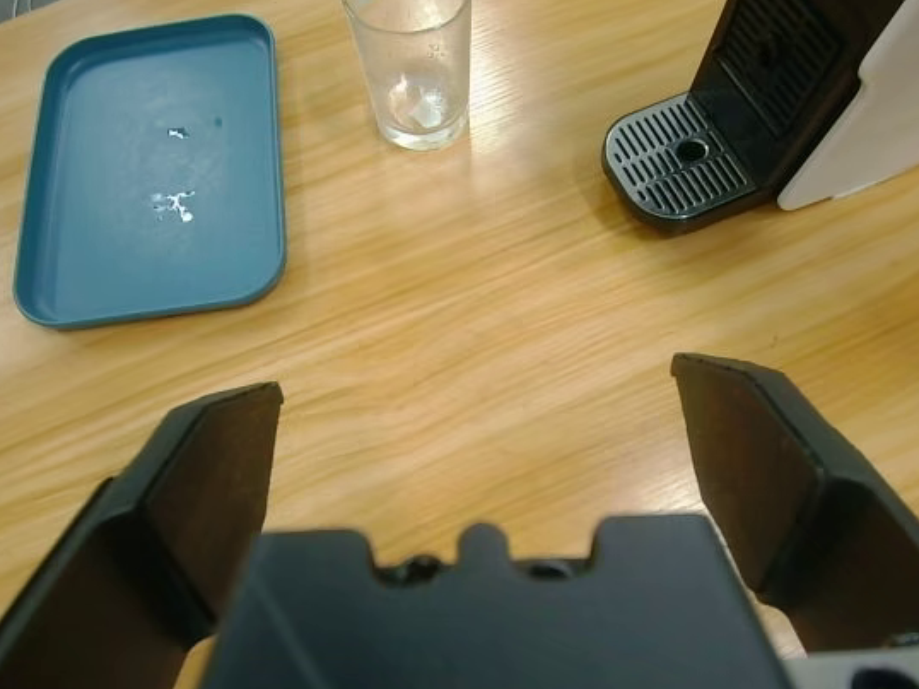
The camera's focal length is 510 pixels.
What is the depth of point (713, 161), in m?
0.314
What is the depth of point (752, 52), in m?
0.270
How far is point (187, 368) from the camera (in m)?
0.307
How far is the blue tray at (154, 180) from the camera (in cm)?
34.6
